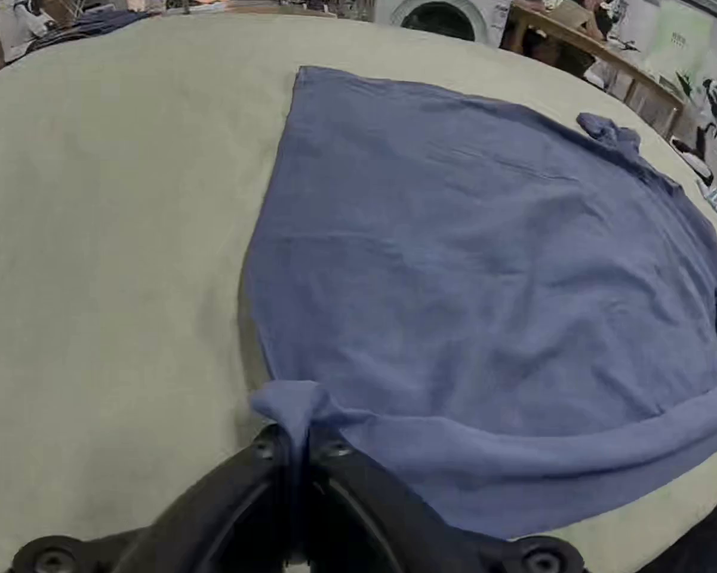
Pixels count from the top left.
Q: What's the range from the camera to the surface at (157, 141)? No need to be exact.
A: 0.24 m
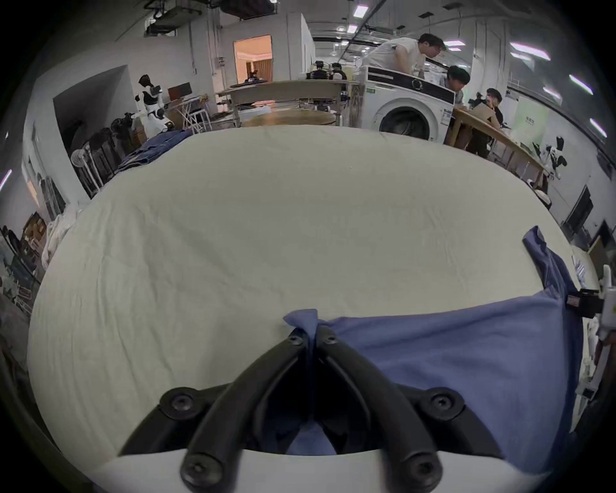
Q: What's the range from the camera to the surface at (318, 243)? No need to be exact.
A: 0.20 m
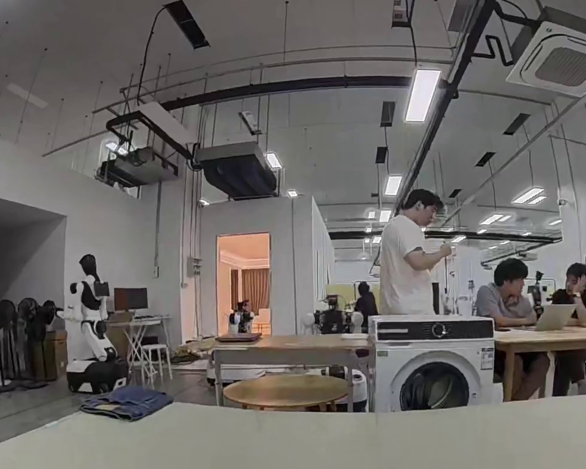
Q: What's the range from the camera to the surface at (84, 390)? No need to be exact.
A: 3.04 m
